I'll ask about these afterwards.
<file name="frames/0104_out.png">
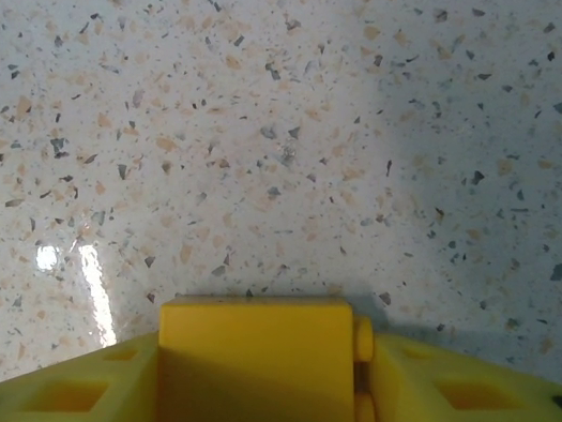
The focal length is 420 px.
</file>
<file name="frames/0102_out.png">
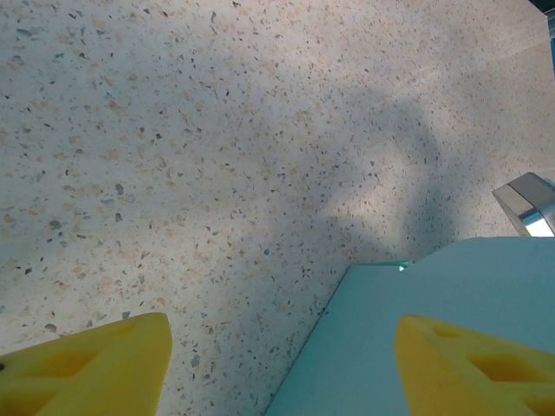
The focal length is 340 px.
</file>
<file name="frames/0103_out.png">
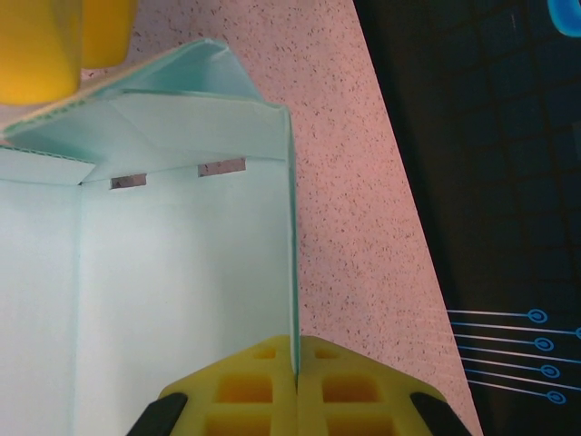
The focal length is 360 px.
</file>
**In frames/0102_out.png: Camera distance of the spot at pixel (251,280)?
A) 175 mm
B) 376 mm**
A) 175 mm

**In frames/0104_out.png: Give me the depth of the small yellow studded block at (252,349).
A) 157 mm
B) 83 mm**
B) 83 mm

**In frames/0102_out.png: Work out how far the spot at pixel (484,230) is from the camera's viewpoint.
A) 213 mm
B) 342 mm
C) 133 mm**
B) 342 mm

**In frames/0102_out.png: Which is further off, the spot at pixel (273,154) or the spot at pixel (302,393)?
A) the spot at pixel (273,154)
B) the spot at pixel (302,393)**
A) the spot at pixel (273,154)

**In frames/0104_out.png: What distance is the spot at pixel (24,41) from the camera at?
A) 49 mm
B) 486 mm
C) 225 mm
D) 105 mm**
D) 105 mm

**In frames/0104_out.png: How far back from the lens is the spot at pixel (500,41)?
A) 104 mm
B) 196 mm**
A) 104 mm

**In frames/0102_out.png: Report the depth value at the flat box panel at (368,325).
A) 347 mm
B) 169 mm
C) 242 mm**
B) 169 mm

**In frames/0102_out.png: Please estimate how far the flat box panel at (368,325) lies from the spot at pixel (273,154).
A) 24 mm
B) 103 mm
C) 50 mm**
B) 103 mm

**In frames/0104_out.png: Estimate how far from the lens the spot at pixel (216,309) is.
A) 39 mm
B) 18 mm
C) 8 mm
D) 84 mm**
D) 84 mm

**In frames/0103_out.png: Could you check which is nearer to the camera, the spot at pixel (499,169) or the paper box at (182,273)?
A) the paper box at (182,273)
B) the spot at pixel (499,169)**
A) the paper box at (182,273)

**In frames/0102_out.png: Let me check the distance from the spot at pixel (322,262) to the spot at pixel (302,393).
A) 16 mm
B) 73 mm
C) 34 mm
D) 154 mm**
B) 73 mm

